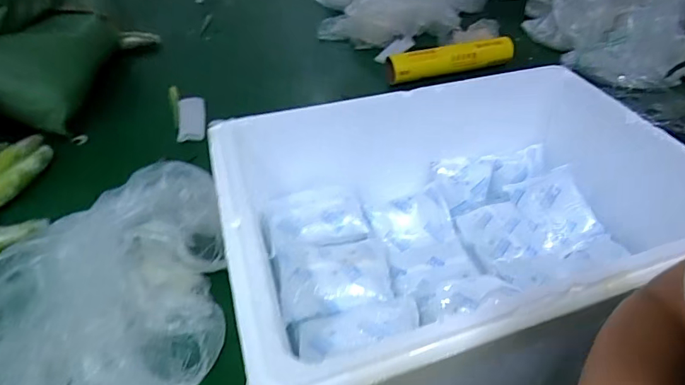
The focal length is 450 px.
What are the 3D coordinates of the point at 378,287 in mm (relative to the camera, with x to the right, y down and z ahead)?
(50, 126, 582)

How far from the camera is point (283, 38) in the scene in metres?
1.95

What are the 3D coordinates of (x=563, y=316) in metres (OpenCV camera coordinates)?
(0.199, 0.112, 0.372)

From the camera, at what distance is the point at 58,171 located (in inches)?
46.64

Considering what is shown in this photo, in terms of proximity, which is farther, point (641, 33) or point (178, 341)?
point (641, 33)

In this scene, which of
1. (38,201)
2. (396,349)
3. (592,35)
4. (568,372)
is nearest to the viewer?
(396,349)

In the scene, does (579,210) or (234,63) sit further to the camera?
(234,63)

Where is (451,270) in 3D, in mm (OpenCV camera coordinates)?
(162, 115, 639)

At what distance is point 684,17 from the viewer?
126.4 centimetres

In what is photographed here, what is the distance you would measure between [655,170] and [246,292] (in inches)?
24.32

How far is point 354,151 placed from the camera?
74.7 centimetres

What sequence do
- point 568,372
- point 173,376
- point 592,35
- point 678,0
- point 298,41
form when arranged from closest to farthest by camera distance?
point 568,372, point 173,376, point 678,0, point 592,35, point 298,41

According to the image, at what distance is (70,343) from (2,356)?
97 millimetres

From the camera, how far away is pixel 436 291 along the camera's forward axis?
1.805 ft

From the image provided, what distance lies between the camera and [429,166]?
793mm

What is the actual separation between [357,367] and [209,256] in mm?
555

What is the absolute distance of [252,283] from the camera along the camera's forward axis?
0.44m

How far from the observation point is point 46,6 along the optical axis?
1438 millimetres

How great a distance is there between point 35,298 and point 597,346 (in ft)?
2.64

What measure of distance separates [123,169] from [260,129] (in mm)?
729

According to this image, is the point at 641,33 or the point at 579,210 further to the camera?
the point at 641,33

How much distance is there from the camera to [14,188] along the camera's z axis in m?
1.03

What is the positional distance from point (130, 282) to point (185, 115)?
24.76 inches
